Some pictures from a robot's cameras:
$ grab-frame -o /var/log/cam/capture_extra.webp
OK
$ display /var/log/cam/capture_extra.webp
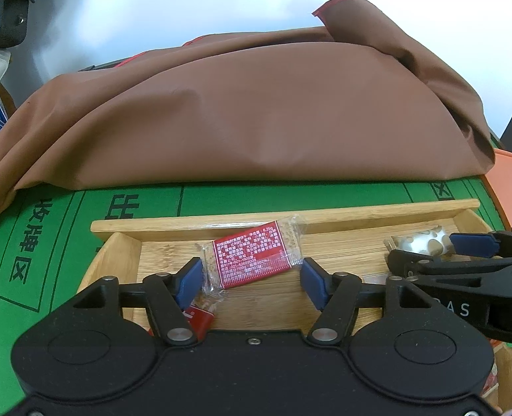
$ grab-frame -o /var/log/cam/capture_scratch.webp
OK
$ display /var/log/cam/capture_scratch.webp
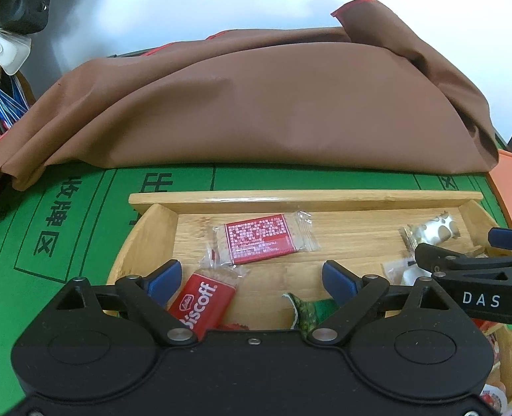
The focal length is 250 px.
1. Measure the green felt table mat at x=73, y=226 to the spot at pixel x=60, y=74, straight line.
Roughly 84 cm
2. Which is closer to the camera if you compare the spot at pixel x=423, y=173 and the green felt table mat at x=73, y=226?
The green felt table mat at x=73, y=226
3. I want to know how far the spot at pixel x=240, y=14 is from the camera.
Roughly 53 cm
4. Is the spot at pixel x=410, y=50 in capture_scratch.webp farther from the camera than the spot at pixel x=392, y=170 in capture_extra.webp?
Yes
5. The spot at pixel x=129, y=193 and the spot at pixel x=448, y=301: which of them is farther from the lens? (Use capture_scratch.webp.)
The spot at pixel x=129, y=193
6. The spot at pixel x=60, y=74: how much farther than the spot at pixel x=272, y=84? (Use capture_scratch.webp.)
Roughly 37 cm
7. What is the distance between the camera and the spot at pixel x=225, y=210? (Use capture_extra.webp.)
Roughly 21 cm
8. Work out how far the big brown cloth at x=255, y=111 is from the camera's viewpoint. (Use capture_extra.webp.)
Roughly 21 cm
